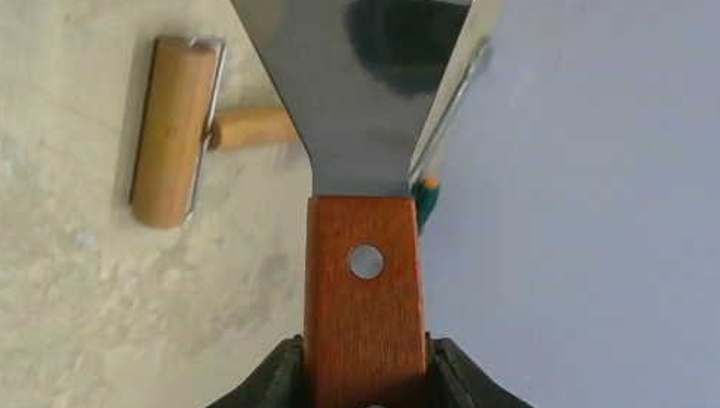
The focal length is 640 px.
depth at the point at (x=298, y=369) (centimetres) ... 10.2
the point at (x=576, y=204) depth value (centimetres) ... 70.1
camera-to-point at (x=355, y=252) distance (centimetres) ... 12.0
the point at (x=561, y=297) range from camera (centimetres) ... 72.7
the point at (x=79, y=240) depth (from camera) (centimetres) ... 35.4
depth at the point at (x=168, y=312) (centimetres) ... 45.6
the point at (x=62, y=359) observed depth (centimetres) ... 38.9
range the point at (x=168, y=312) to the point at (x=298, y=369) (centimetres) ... 37.9
